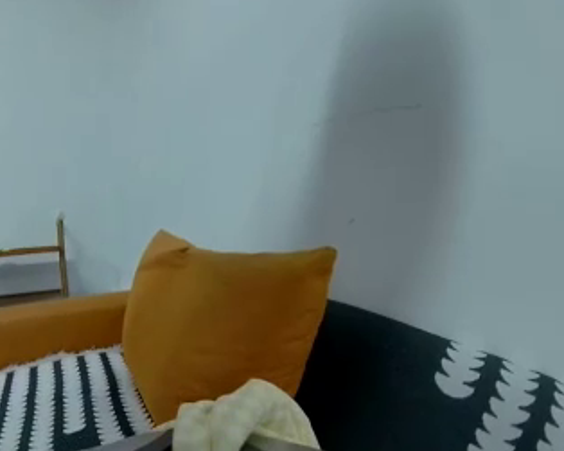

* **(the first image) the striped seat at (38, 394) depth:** 35.8 centimetres
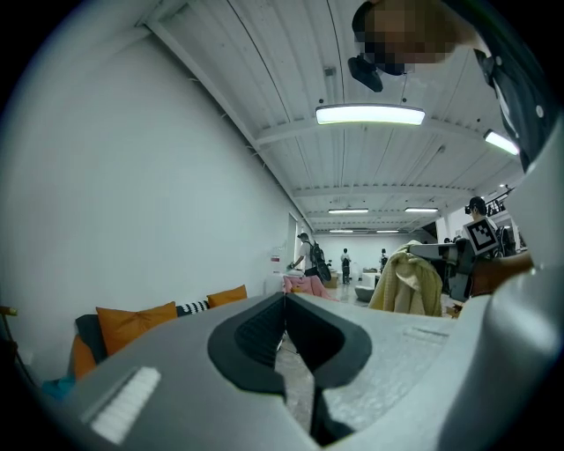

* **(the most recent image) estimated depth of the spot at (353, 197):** 343.5 centimetres
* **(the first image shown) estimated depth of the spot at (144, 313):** 46.9 centimetres
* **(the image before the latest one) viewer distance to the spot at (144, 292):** 50.6 centimetres
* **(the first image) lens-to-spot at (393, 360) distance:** 32.0 centimetres
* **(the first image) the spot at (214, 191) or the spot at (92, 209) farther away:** the spot at (92, 209)
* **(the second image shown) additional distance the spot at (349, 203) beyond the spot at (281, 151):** 163.8 centimetres
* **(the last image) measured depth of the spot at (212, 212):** 128.7 centimetres
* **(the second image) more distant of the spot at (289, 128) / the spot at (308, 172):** the spot at (308, 172)
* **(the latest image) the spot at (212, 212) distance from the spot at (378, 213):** 484.2 centimetres
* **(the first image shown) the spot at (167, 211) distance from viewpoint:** 82.9 centimetres
